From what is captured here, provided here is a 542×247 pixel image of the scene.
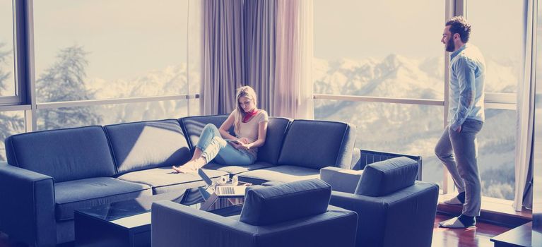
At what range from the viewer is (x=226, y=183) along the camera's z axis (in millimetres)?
4801

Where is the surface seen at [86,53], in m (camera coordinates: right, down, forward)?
(-2.21, -0.83, 8.16)

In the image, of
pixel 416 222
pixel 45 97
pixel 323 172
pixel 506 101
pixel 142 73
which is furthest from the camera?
pixel 142 73

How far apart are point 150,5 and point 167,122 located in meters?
4.73

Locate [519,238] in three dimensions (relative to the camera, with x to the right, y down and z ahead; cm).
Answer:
(119, 55, 326)

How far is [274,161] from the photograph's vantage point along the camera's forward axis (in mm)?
5867

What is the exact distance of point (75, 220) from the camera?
13.7 feet

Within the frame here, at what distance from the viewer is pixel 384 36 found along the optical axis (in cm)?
968

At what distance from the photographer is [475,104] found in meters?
5.04

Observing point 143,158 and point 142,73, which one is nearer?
point 143,158

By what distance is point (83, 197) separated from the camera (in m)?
4.55

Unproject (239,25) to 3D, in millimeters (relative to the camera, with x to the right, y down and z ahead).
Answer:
(-330, -1022, 7062)

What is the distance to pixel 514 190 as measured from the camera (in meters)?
5.46

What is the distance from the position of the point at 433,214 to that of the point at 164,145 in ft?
8.09

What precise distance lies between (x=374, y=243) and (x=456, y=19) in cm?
215

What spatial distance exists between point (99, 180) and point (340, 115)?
564cm

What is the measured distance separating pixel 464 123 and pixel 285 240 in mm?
2440

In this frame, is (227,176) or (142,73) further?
(142,73)

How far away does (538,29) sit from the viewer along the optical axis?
9.65 feet

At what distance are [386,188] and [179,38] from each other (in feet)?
13.8

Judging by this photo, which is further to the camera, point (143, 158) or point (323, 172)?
point (143, 158)

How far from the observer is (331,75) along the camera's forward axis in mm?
9836

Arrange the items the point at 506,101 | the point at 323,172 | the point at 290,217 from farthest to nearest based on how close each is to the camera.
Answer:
1. the point at 506,101
2. the point at 323,172
3. the point at 290,217
